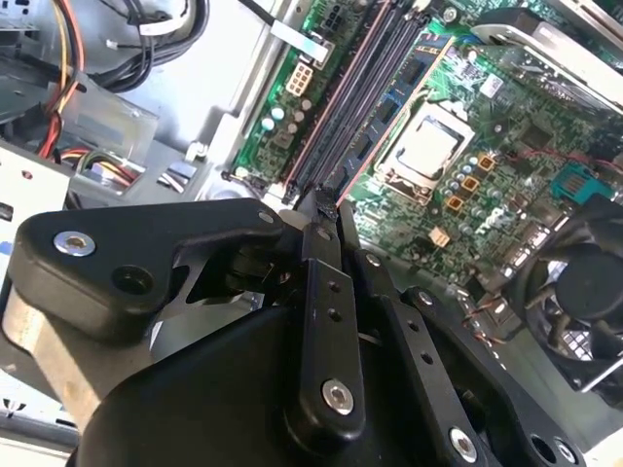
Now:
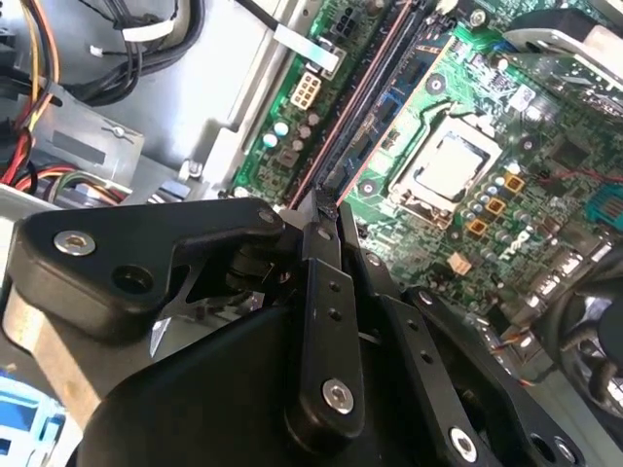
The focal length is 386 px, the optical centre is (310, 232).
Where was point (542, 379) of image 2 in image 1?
[512, 337]
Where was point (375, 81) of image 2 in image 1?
[360, 70]
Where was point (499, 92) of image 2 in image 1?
[471, 81]
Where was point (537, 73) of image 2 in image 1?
[501, 63]
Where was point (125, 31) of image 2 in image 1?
[141, 26]
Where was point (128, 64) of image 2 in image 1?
[142, 56]
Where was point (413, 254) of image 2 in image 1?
[397, 229]
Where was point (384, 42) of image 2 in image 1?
[366, 35]
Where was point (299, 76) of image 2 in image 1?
[293, 66]
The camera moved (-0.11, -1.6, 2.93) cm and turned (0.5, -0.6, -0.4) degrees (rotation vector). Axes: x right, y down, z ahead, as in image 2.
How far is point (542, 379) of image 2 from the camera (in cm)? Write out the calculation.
Match in image 1: (512, 337)
Lens distortion: small
With the camera's turn undone = (512, 337) rotated by (-0.5, 0.6, 0.4) degrees = (517, 343)
Parallax in y = 343 − 379 = -36 px
Pixels from centre = 343 − 232 = 111 px
Depth = (focal length × move down − pixels from centre × move ahead) ÷ parallax = (386 × (-1.6) − 111 × 2.93) ÷ (-36) = (-617.6 − 325.23) ÷ (-36) = -942.83 ÷ (-36) = 26.2 cm
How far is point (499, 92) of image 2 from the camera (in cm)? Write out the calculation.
Match in image 1: (471, 81)
Lens distortion: small
With the camera's turn undone = (471, 81) rotated by (-0.5, 0.6, 0.4) degrees = (476, 85)
Parallax in x = 476 − 499 = -23 px
Pixels from centre = 476 − 310 = 166 px
Depth = (focal length × move right − pixels from centre × move ahead) ÷ parallax = (386 × (-0.11) − 166 × 2.93) ÷ (-23) = (-42.46 − 486.38) ÷ (-23) = -528.84 ÷ (-23) = 23.0 cm
